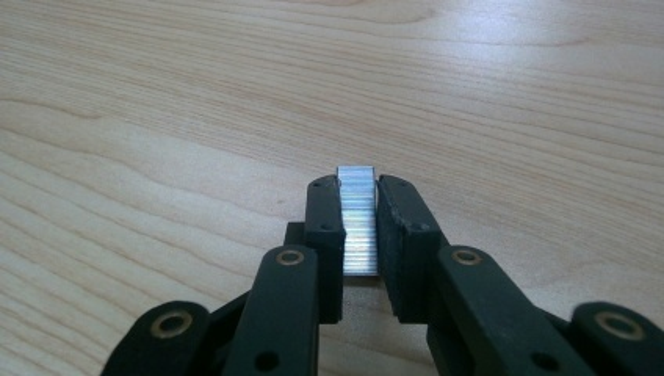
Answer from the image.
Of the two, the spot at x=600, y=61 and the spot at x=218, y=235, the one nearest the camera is the spot at x=218, y=235.
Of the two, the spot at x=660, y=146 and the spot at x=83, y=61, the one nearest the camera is the spot at x=660, y=146.
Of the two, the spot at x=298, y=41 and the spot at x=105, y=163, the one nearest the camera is the spot at x=105, y=163.
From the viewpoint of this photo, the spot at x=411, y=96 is 0.136 metres away.
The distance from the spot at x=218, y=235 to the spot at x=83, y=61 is 0.112 metres.
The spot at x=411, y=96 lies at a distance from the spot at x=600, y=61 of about 0.079 metres.
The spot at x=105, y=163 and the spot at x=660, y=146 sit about 0.205 metres from each other.
